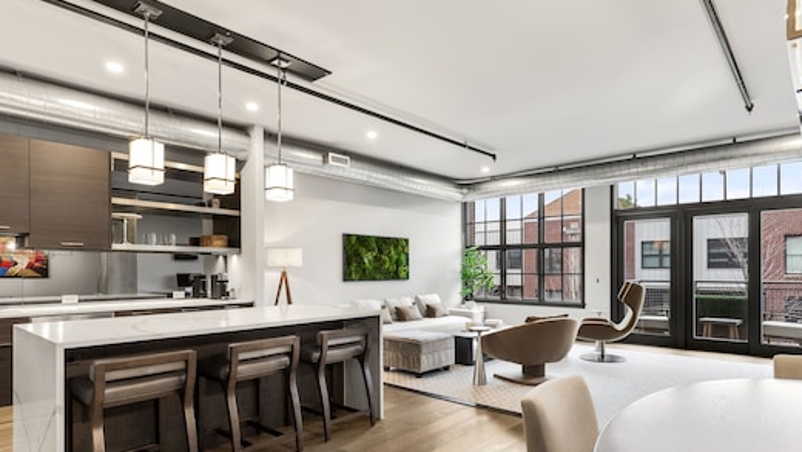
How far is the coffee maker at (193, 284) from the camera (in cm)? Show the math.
Edge pixels: (176, 285), (206, 285)
Actual size ≈ 35.4 cm
Size in pixels = 206 - 176 = 30 px
Focal length ≈ 480 px
Depth = focal length * actual size / size in pixels = 480 * 35.4 / 30 = 566.4 cm
